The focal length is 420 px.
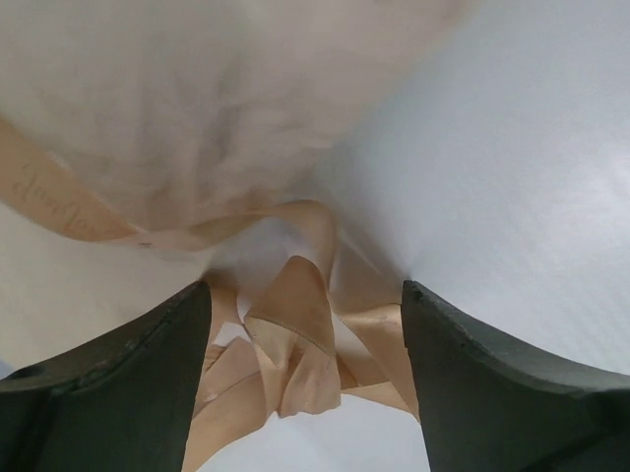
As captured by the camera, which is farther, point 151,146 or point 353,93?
point 151,146

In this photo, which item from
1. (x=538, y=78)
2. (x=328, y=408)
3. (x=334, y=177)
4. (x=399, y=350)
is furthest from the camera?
(x=328, y=408)

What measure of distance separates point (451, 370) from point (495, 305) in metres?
0.053

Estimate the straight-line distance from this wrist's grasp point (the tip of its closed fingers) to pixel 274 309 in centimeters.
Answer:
1.6

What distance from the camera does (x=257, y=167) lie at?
0.146m

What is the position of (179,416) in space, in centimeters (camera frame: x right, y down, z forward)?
(-3.7, 4.9, 11.3)

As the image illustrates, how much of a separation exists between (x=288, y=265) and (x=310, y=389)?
6.3 cm

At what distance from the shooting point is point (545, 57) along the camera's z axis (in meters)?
0.099

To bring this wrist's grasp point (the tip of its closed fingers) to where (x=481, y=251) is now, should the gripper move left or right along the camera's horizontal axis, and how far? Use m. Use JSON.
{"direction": "right", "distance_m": 0.056}

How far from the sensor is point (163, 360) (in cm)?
10.1

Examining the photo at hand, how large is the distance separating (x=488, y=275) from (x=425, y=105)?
5.9 centimetres

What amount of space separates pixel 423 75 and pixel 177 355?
0.098m

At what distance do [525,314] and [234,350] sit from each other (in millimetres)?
123

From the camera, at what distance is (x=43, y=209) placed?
185 mm

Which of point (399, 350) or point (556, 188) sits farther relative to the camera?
point (399, 350)

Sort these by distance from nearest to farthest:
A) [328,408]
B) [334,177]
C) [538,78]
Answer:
[538,78] → [334,177] → [328,408]

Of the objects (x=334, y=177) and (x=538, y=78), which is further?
(x=334, y=177)

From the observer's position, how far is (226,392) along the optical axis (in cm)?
21.2

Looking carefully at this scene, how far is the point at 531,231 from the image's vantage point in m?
0.124

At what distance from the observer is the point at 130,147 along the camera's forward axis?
0.162m

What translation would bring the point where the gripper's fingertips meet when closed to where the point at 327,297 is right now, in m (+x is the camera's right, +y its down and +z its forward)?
(0.008, 0.005, 0.011)

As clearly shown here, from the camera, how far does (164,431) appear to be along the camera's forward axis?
0.102m

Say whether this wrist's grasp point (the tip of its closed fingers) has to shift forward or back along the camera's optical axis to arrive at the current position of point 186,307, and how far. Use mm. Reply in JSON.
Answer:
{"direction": "back", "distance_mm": 30}

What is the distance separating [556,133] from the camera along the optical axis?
10.7 centimetres

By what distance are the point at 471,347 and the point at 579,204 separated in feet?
0.189

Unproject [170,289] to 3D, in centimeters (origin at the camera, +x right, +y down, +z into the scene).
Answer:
(-6.6, 2.5, 19.2)

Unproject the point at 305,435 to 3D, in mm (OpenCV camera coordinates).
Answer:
(-5, 111, 235)
